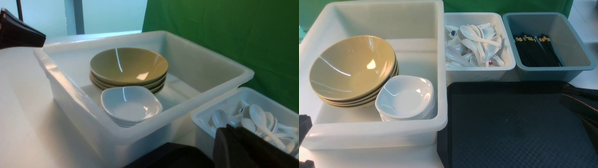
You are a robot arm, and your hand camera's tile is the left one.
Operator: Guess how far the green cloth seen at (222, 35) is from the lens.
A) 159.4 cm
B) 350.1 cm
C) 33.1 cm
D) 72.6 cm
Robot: D
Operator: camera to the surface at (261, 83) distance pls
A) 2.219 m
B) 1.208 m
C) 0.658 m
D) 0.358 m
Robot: C
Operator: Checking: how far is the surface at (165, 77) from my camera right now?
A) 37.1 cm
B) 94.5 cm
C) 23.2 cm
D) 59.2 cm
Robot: D
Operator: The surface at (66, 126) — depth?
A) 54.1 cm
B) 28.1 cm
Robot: A
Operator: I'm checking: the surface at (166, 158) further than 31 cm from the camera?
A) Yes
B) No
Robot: A
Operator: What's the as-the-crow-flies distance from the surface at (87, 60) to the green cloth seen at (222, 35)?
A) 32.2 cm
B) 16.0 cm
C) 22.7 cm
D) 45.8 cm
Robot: D
